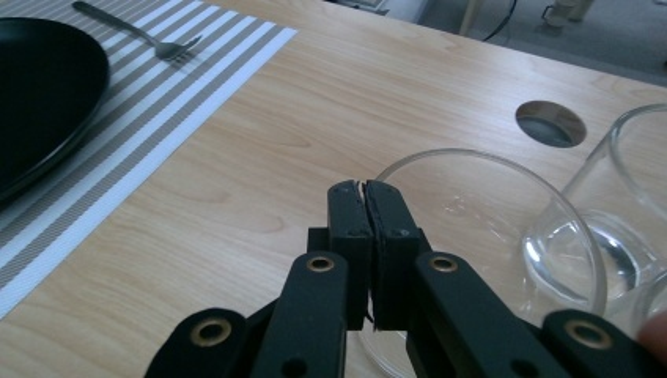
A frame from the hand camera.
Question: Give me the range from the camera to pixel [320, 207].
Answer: Somewhere near 20.9 centimeters.

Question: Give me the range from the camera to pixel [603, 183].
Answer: Somewhere near 12.8 centimeters.

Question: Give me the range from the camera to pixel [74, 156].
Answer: Somewhere near 23.1 centimeters.

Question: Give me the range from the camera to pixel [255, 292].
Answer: Somewhere near 17.8 centimeters.

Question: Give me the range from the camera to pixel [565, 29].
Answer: Somewhere near 153.7 centimeters.

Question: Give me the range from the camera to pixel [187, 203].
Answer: Somewhere near 21.0 centimeters.

